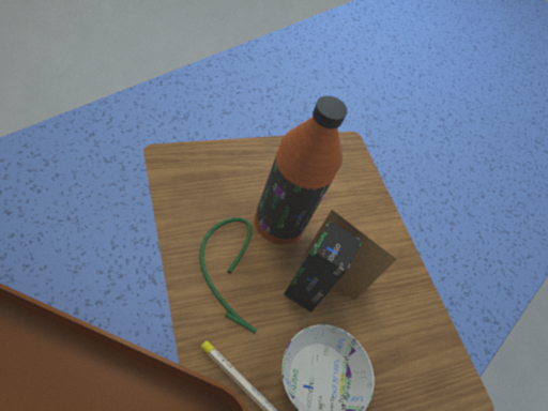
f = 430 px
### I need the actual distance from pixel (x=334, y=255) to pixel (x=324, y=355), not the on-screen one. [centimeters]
12.9 cm

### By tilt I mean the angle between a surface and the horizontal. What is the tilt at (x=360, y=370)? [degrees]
57°

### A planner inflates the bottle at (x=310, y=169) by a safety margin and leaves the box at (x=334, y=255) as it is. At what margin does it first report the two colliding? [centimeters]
3.5 cm

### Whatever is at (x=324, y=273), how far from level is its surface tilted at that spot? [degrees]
90°

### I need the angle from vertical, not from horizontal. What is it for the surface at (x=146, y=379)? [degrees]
90°

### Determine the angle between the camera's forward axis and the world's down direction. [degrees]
36°

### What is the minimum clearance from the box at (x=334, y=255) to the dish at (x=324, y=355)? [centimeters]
2.4 cm

